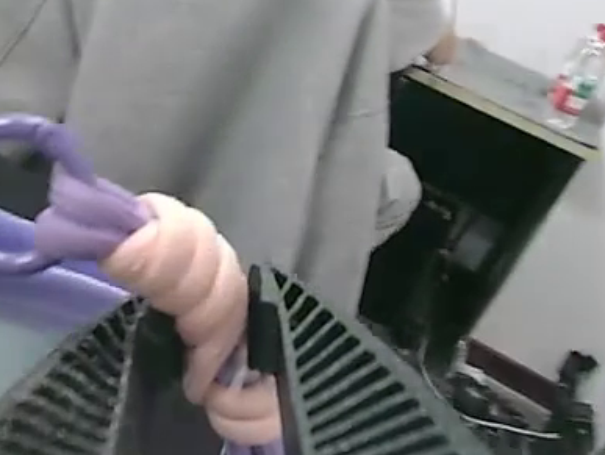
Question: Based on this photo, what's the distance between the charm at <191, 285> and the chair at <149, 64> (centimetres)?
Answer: ~51.3 cm

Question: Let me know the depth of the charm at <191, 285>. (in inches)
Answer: Around 4.6 in.

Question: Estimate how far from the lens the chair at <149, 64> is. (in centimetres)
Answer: It's roughly 59.4 cm from the lens.

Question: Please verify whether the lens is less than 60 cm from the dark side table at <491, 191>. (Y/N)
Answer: N

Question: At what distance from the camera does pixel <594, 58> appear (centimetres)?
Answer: The camera is 145.0 cm from pixel <594, 58>.

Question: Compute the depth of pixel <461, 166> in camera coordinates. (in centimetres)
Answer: It's 147.9 cm away.

